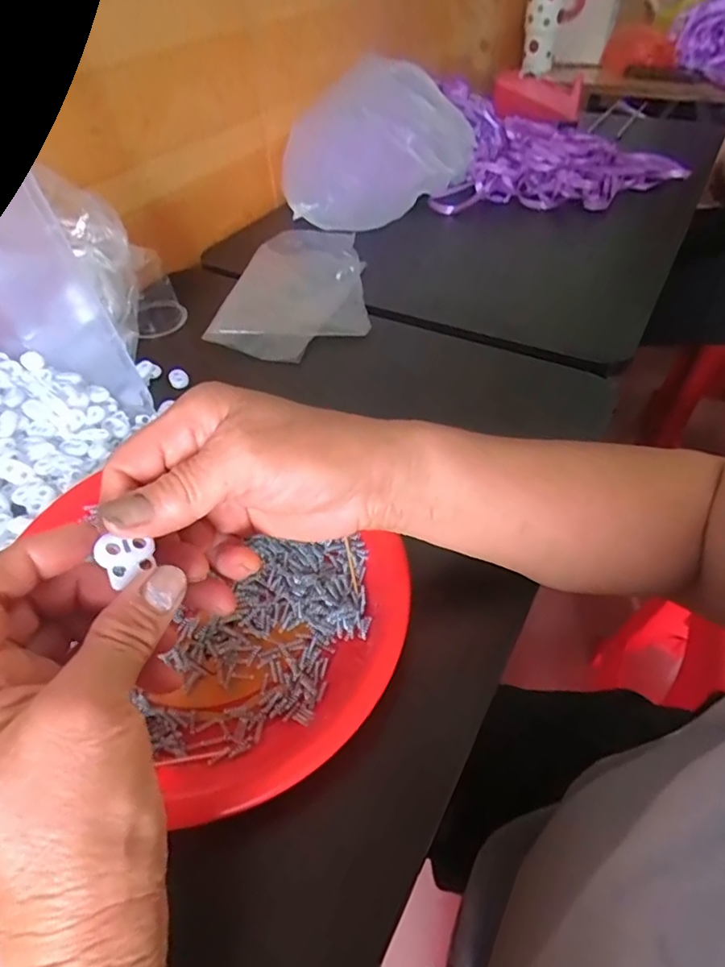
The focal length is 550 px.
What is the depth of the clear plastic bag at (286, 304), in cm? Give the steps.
Edge pixels: (208, 326), (371, 326)
Actual span ~ 16.8 cm
Span in pixels = 371 - 208 = 163 px
Depth = focal length * actual span / span in pixels = 550 * 16.8 / 163 = 56.7 cm
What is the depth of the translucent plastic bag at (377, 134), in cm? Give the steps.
Edge pixels: (285, 148), (474, 146)
Actual span ~ 23.5 cm
Span in pixels = sqrt((474 - 285)**2 + (148 - 146)**2) = 189 px
Depth = focal length * actual span / span in pixels = 550 * 23.5 / 189 = 68.4 cm
